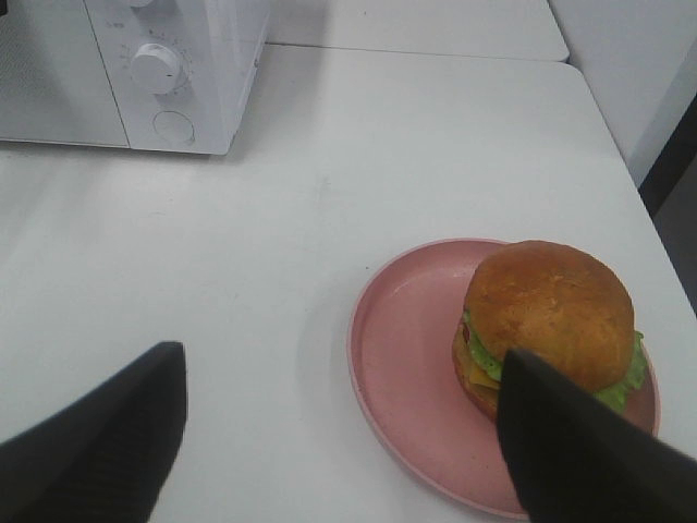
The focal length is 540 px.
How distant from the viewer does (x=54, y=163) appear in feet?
1.711

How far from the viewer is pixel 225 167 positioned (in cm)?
52.9

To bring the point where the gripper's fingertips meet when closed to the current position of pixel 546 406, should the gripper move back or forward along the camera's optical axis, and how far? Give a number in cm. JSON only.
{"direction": "back", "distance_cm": 2.1}

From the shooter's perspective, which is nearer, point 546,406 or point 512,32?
point 546,406

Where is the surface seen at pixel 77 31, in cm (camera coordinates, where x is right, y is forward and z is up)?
(-21.0, 42.7, 16.3)

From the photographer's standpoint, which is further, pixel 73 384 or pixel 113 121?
pixel 113 121

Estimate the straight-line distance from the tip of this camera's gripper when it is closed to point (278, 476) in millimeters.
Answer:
250

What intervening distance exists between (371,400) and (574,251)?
164mm

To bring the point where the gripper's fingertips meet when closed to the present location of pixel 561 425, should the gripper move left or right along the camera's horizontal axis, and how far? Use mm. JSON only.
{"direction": "right", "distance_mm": 36}

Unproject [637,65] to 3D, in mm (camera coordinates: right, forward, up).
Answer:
(293, 559, 179)

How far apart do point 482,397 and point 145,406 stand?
29.5cm

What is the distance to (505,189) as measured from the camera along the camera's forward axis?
0.528 metres

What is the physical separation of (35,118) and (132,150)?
8.5cm

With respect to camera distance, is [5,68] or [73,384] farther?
[5,68]

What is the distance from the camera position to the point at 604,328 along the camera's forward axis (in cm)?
30.6

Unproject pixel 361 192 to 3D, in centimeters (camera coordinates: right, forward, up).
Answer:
(1.2, 51.5, 4.7)

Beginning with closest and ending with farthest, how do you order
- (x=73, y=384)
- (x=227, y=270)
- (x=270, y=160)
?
(x=73, y=384), (x=227, y=270), (x=270, y=160)

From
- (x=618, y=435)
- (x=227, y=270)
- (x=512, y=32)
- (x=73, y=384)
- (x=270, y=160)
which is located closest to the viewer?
(x=618, y=435)

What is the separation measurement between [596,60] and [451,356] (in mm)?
444

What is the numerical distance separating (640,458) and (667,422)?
1.162ft

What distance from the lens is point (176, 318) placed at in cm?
41.2

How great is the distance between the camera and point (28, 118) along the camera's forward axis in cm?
49.0

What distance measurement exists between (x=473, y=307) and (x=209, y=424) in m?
0.188

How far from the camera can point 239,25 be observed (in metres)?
0.516

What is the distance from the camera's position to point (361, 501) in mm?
331

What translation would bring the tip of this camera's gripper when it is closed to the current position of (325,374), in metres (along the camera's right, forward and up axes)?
(-0.017, 0.267, -0.063)

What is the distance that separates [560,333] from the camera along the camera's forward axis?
30.7 centimetres
